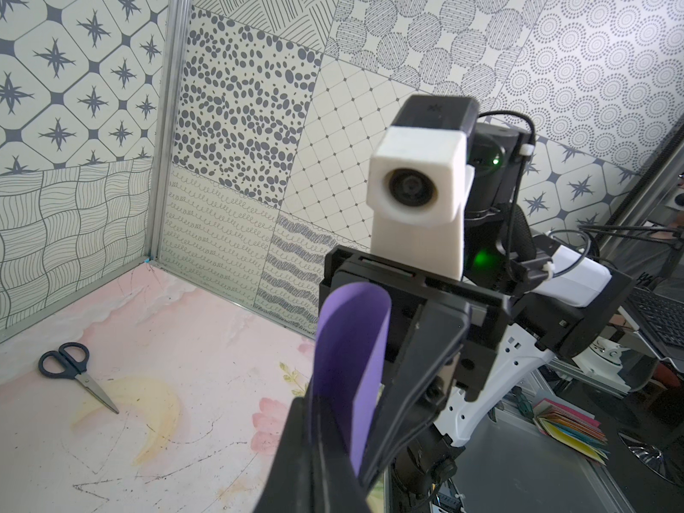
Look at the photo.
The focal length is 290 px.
The segment joining the surface at [443, 32] and the surface at [331, 219] has a length of 0.420 m.
A straight line from the surface at [336, 123] to the surface at [510, 28] would be 0.355 m long.
Looking through the camera, the surface at [336, 123] is about 0.650 m away.
From where the picture was taken, the surface at [591, 41] is about 0.562 m away.
Going straight from the surface at [591, 41] to the surface at [199, 328] covers 0.944 m.
Checking the surface at [510, 28] against the surface at [15, 271], the farther from the camera turns out to be the surface at [510, 28].
